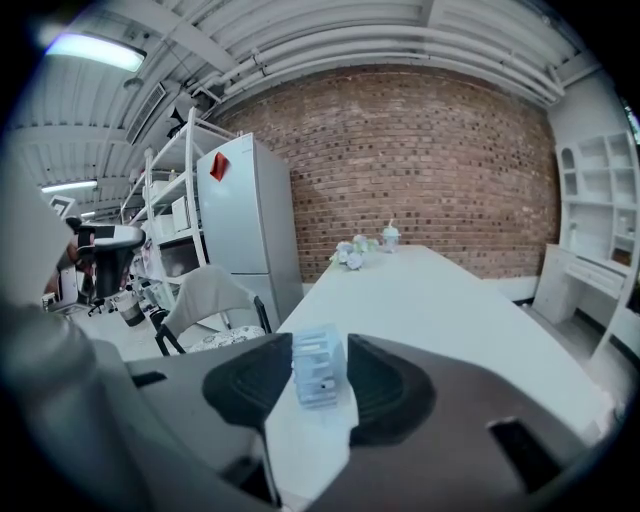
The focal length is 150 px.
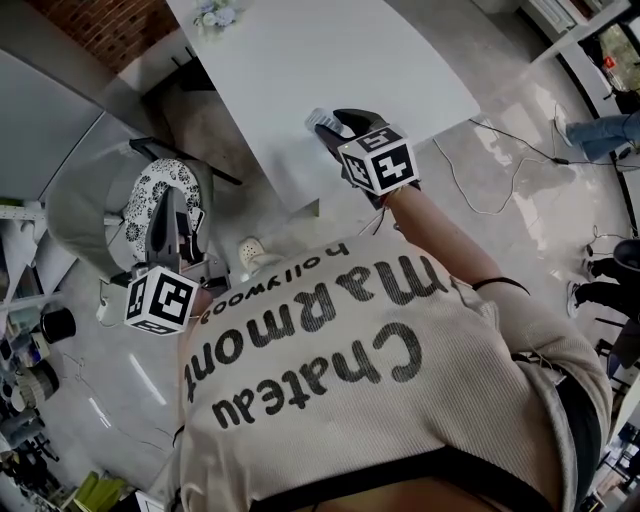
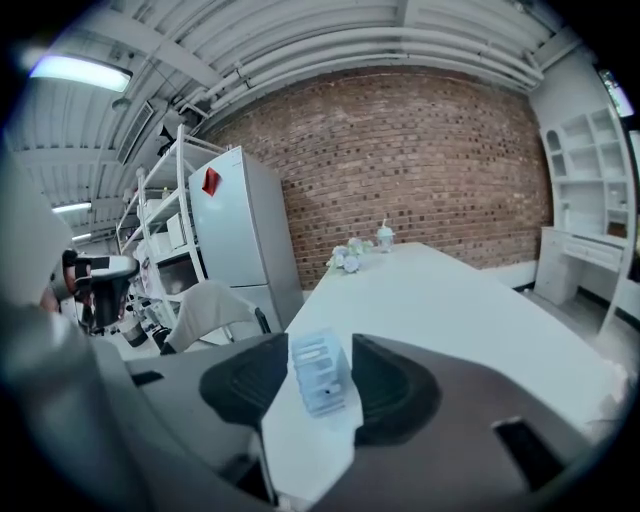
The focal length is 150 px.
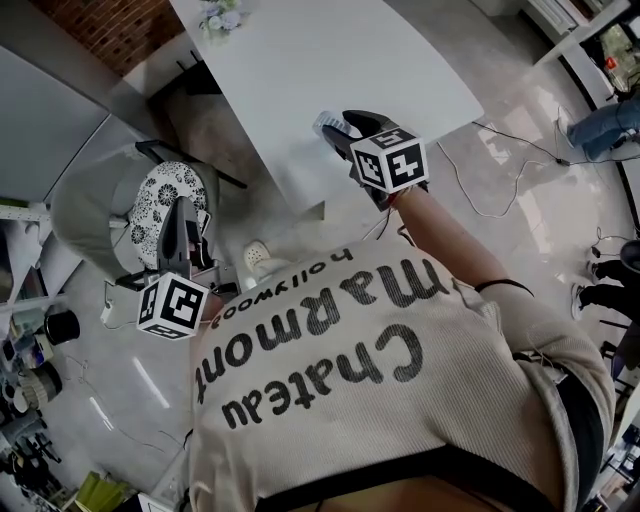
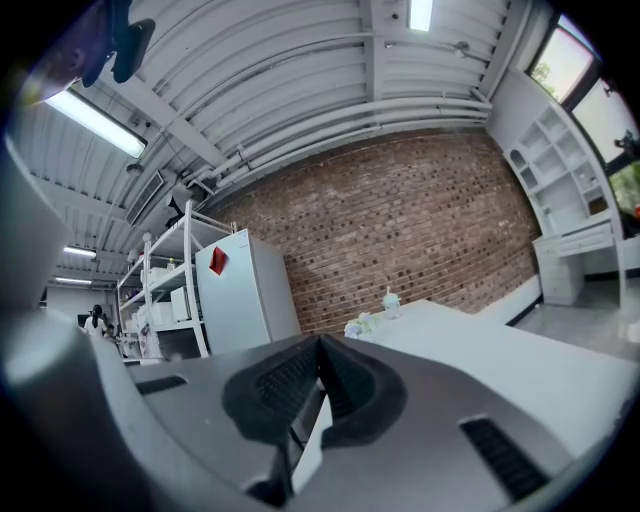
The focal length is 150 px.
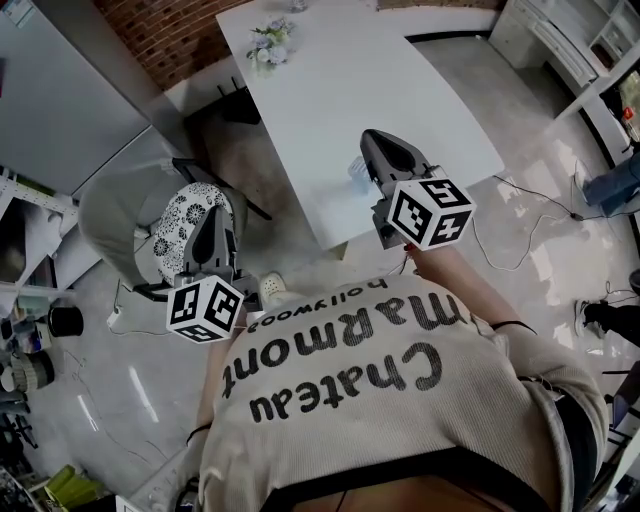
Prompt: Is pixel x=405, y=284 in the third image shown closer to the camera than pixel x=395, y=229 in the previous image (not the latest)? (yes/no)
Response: yes

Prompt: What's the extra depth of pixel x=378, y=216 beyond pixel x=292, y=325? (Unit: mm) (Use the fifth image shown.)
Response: 197

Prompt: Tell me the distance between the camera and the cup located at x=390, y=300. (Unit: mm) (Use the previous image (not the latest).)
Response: 858

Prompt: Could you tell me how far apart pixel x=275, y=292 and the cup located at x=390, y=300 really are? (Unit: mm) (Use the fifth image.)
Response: 774

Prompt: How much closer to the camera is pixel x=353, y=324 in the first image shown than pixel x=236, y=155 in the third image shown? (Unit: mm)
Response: 406

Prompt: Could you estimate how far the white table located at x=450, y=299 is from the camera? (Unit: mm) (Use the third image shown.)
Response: 310

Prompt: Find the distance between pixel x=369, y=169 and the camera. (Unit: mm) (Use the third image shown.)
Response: 1130

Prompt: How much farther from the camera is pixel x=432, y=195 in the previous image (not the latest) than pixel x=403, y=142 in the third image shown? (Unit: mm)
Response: 256

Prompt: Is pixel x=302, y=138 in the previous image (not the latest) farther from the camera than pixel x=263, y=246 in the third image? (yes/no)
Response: yes

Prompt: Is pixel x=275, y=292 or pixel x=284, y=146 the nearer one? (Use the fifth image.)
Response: pixel x=275, y=292

